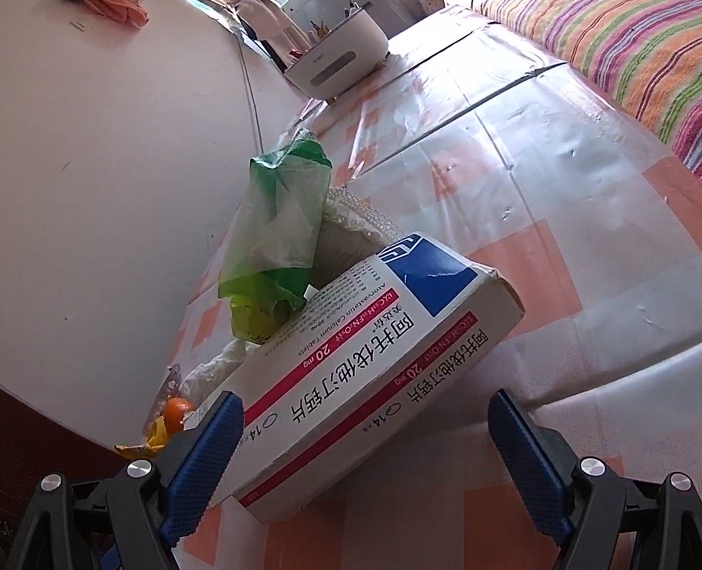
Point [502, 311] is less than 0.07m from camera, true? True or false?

false

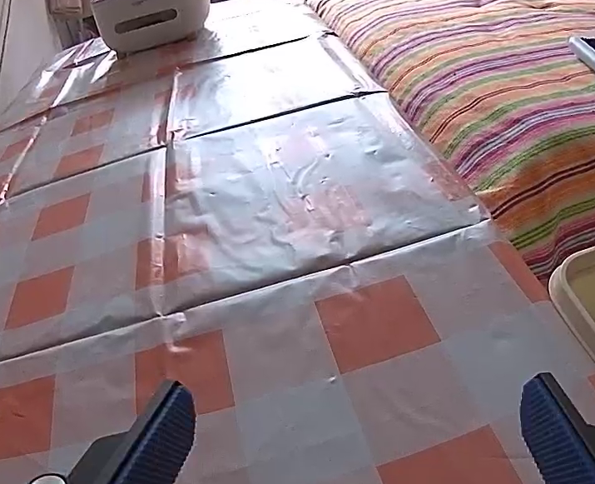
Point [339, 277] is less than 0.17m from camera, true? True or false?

false

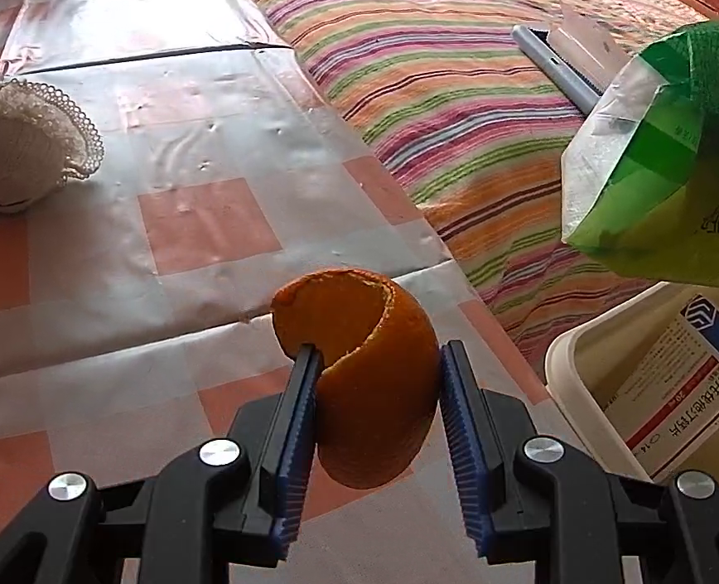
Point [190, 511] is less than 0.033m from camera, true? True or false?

false

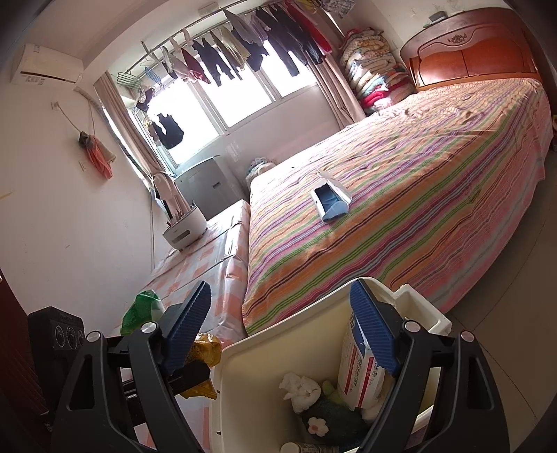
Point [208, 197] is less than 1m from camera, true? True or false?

false

